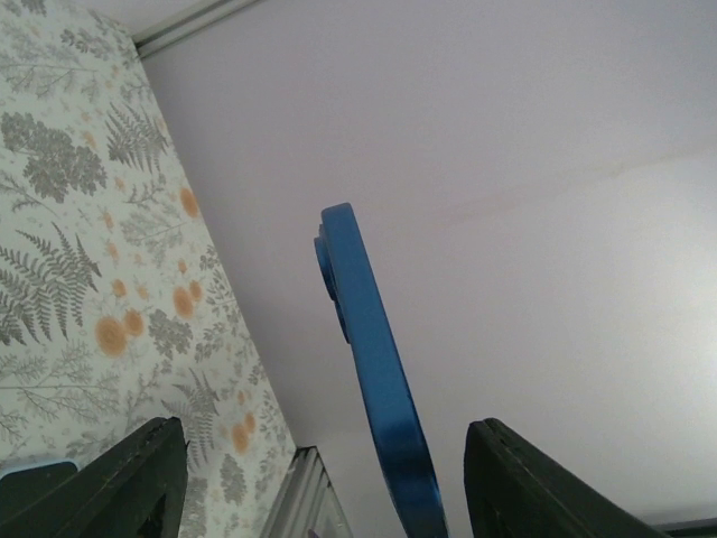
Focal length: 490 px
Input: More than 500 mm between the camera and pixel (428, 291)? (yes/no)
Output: Yes.
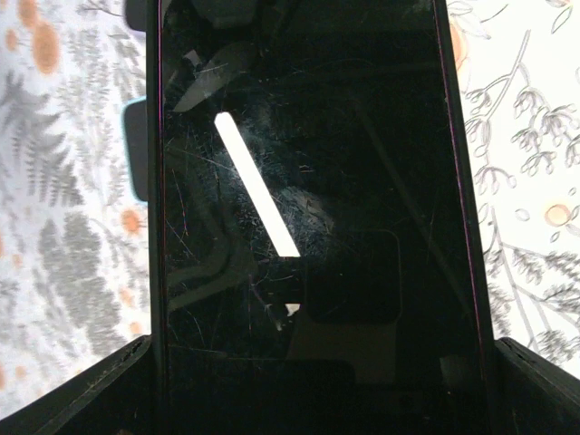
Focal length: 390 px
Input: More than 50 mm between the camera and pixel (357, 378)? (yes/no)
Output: Yes.
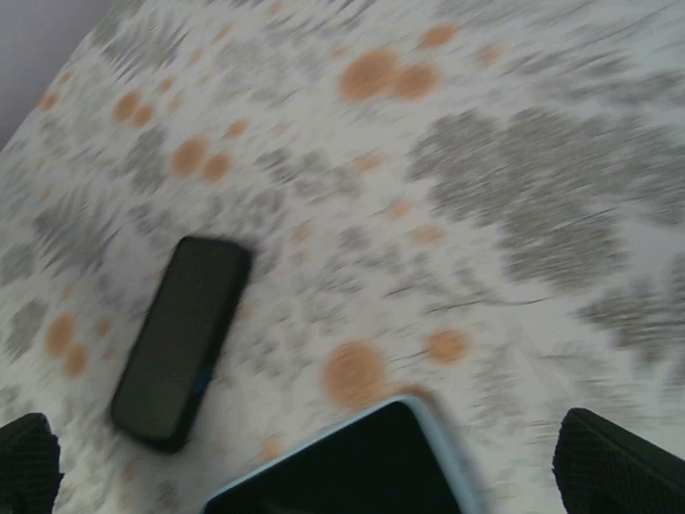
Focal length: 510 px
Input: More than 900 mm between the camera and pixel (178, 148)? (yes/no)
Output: No.
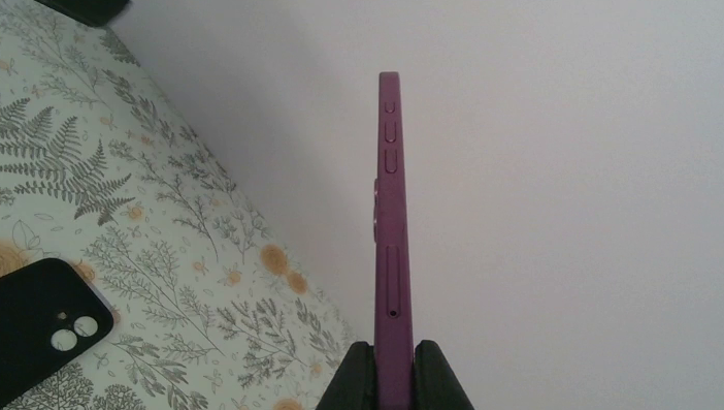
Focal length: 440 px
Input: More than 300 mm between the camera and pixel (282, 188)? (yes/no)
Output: Yes.
